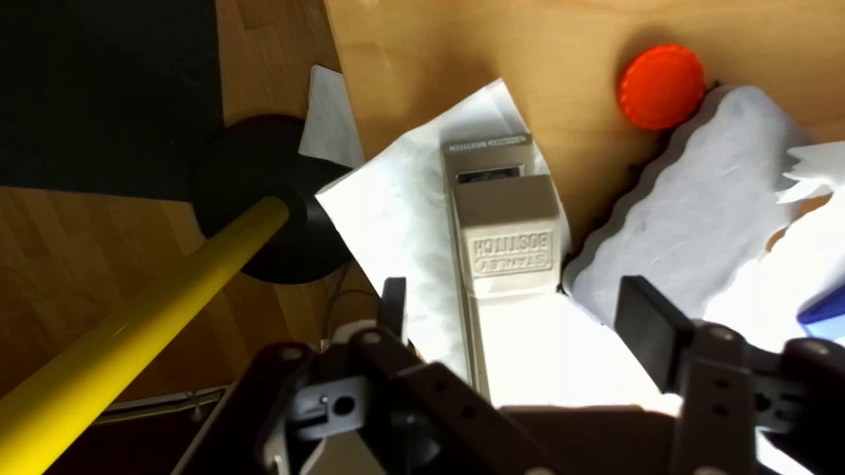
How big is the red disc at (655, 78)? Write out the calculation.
Real size ~ 3.1 cm
Endpoints: (640, 53), (682, 122)
Size in the image = sqrt((682 - 640)**2 + (122 - 53)**2) = 81 px
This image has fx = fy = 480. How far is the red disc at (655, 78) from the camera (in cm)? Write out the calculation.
Depth = focal length * real size / size in the image = 480 * 3.1 / 81 = 18.4 cm
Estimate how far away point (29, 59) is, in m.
0.911
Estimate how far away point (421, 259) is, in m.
0.212
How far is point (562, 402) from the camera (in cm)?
24.1
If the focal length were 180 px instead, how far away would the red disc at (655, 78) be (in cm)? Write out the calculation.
Depth = focal length * real size / size in the image = 180 * 3.1 / 81 = 6.9 cm
